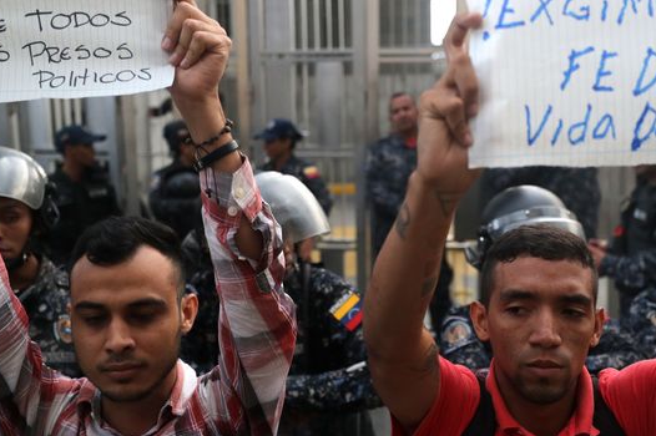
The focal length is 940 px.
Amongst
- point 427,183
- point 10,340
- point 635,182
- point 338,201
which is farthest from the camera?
point 338,201

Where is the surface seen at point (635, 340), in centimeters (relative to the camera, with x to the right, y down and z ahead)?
(110, 44, 332)

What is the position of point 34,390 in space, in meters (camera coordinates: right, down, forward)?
(-0.63, 0.37, 2.03)

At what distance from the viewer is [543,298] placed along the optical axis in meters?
1.99

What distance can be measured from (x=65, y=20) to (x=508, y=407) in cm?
122

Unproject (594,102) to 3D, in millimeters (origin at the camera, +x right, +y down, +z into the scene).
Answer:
(458, -198, 1601)

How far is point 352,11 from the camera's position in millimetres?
6273

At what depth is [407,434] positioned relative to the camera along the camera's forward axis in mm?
1994

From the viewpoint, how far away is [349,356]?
3.28 meters

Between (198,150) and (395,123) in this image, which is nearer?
(198,150)

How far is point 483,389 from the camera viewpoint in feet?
6.76

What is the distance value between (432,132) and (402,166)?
4.57 m

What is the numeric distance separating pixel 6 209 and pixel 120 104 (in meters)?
3.69

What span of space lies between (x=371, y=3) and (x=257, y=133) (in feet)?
3.85

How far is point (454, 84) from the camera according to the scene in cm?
161

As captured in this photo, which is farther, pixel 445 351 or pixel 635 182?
pixel 635 182

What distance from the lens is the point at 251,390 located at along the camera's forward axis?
194cm

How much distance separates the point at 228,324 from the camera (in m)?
1.91

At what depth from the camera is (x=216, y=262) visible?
188 centimetres

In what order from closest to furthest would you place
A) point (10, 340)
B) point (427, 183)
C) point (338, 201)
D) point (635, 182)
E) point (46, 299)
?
point (427, 183)
point (10, 340)
point (46, 299)
point (635, 182)
point (338, 201)

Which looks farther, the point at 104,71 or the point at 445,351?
the point at 445,351

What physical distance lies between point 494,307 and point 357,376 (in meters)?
1.07

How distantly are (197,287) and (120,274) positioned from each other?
1443 millimetres
